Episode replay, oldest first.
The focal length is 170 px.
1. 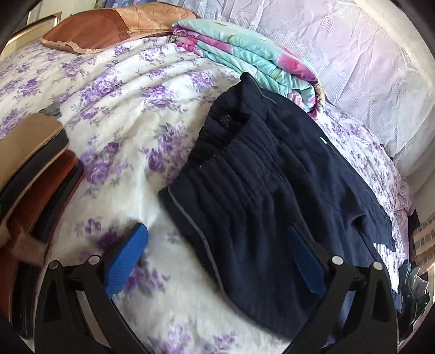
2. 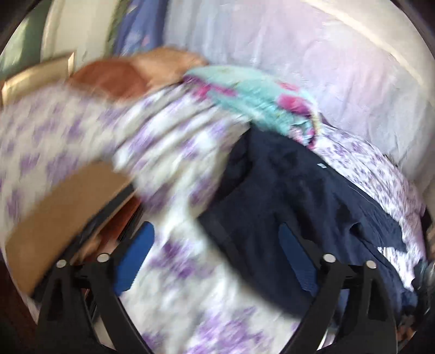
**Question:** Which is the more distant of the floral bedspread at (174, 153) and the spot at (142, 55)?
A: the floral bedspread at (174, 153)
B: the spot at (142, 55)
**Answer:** B: the spot at (142, 55)

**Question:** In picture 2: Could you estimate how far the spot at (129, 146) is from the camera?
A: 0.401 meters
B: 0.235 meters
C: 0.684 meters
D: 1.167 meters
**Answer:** B: 0.235 meters

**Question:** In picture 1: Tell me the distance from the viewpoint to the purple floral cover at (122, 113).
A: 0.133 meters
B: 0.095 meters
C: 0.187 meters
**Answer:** A: 0.133 meters

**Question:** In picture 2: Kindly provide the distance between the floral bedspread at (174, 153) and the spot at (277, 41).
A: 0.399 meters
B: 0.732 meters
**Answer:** B: 0.732 meters

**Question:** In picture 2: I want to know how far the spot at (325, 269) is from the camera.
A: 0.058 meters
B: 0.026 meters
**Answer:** A: 0.058 meters

